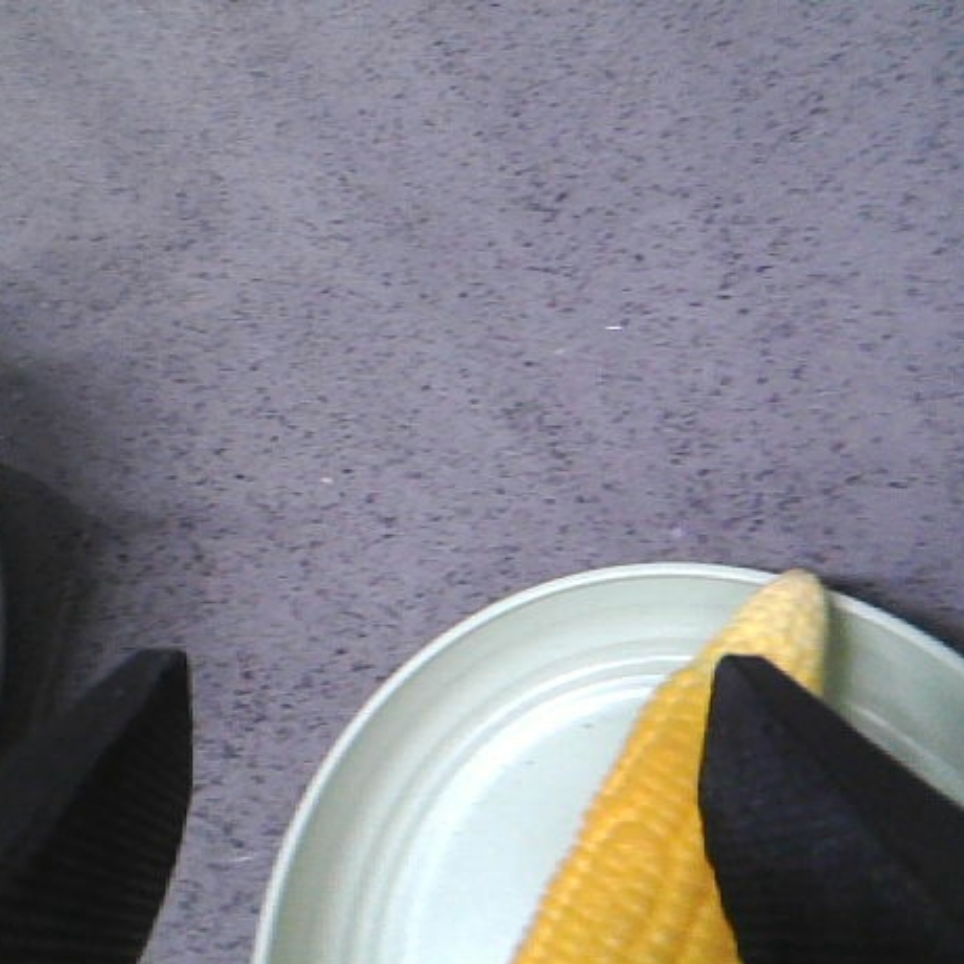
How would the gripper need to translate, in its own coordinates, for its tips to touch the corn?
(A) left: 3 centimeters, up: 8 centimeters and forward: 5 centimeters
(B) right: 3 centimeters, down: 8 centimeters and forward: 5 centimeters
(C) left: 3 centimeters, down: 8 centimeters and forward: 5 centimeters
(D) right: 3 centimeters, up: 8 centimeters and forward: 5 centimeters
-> B
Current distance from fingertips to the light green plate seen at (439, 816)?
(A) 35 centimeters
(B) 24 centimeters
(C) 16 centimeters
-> C
